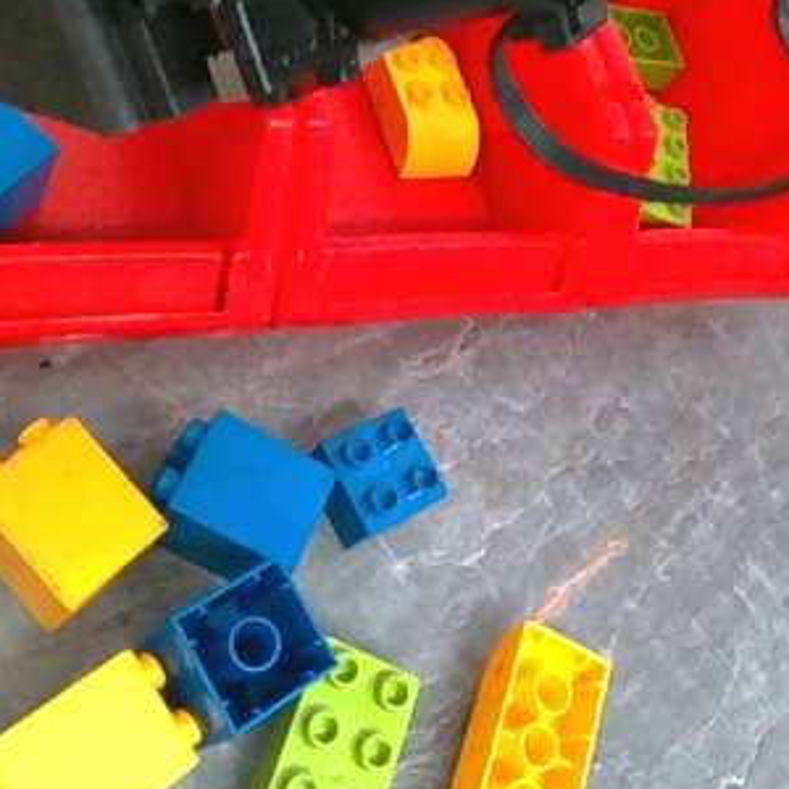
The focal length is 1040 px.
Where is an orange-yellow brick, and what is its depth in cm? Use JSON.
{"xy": [422, 111], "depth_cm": 38.7}
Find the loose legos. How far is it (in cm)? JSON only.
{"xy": [324, 779], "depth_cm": 26.6}
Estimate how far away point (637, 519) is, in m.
0.376
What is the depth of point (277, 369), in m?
0.336
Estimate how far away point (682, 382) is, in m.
0.418
